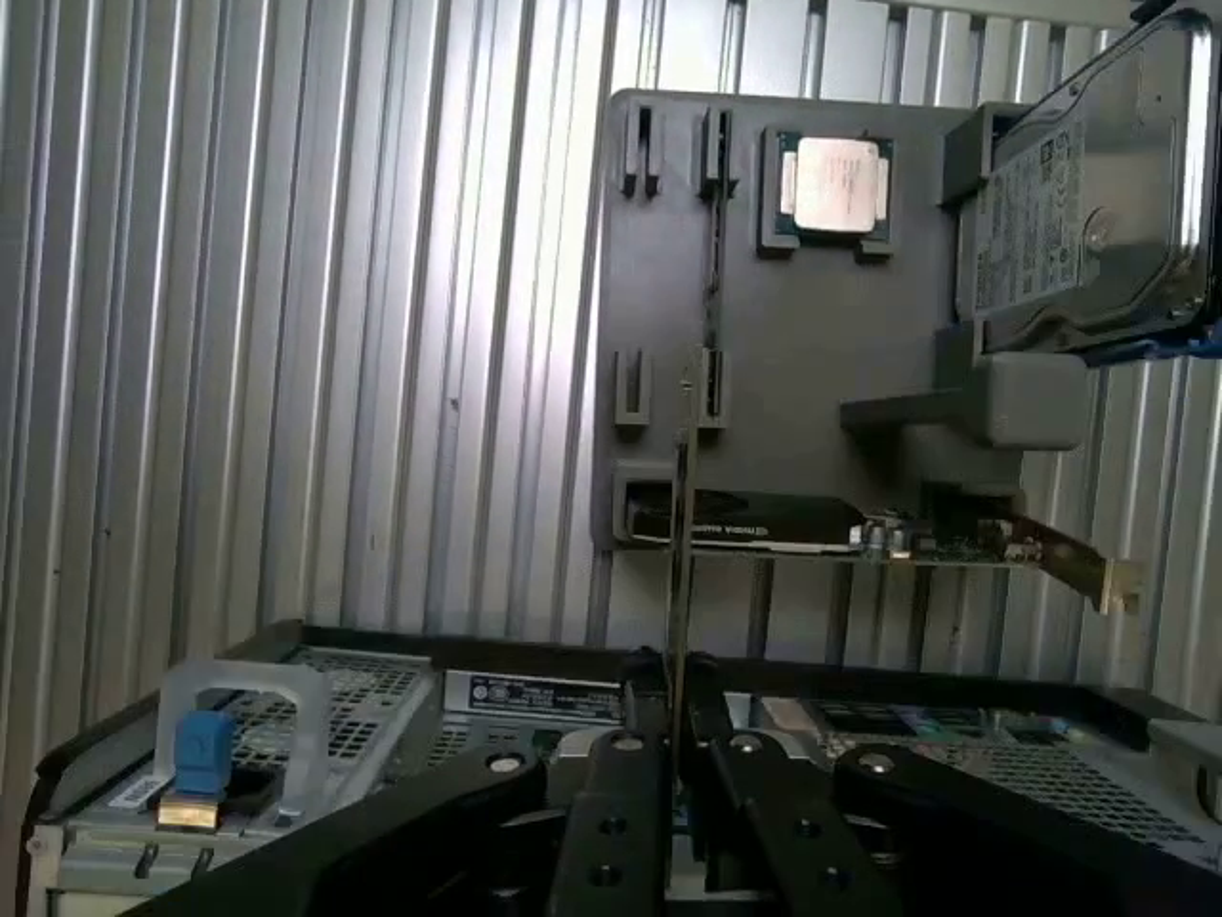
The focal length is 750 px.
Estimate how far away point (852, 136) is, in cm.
35.5
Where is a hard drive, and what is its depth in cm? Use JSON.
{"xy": [1089, 243], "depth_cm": 25.6}
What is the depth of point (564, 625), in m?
0.362
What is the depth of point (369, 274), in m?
0.355
